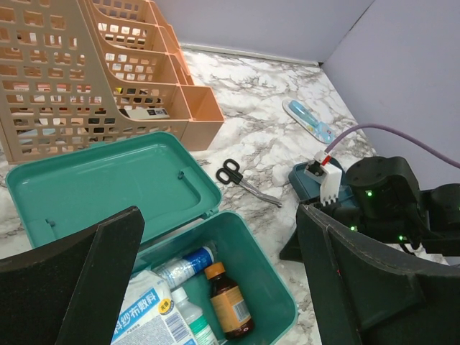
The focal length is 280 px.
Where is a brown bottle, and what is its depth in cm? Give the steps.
Position in the image: (228, 302)
Edge pixels: (213, 305), (241, 294)
Span in the image = √((241 − 213)² + (305 − 294)²) = 30 px
True span ≈ 4.3 cm
Depth = focal length × true span ÷ span in the image = 280 × 4.3 ÷ 30 = 40.1 cm
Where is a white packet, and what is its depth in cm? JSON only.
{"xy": [147, 317], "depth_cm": 30.7}
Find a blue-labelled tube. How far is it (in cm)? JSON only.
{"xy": [183, 264], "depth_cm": 39.4}
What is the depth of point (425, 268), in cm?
6.4
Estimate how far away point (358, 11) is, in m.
0.851
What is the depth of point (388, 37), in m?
0.811
